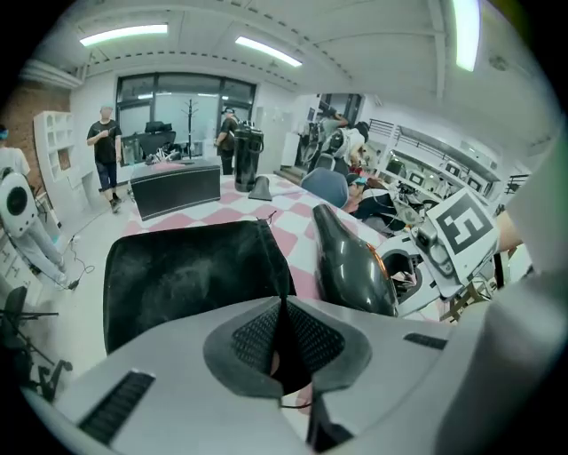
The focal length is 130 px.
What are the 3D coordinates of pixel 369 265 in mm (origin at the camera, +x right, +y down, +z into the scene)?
(91, 38, 124)

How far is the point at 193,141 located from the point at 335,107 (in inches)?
182.33

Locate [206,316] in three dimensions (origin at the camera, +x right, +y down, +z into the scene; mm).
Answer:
(-44, 50, 63)

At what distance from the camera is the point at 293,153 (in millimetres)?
3775

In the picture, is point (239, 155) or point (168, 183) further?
point (239, 155)

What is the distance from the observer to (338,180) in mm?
1085

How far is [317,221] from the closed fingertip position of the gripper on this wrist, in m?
0.144

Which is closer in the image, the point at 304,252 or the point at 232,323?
the point at 232,323

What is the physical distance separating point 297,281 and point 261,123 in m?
3.866

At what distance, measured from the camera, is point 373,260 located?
4.98 inches

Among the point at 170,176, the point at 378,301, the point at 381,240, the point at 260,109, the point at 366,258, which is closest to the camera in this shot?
the point at 378,301

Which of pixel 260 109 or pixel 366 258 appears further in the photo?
pixel 260 109

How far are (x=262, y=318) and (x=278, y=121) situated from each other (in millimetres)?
4188

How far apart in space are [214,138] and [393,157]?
3828 mm

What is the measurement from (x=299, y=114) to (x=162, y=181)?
4.557 metres

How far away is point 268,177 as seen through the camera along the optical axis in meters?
0.620

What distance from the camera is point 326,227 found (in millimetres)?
194

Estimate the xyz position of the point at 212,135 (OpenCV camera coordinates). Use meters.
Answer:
(-1.693, -2.264, 2.650)

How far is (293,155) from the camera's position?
3812 millimetres

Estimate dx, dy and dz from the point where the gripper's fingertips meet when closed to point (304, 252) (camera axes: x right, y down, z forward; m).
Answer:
(0.034, -0.008, 0.139)

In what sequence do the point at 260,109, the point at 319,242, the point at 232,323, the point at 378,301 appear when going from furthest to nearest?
the point at 260,109
the point at 319,242
the point at 378,301
the point at 232,323

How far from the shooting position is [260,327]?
76 millimetres

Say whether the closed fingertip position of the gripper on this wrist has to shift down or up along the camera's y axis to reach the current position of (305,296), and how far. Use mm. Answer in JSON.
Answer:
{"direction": "down", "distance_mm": 41}

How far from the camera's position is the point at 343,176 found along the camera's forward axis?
109.3 centimetres

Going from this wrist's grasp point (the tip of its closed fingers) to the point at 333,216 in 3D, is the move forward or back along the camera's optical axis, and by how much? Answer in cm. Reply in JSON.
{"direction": "forward", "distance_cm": 10.9}

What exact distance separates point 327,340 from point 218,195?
14.87 inches

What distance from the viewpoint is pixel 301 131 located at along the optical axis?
3.560 meters
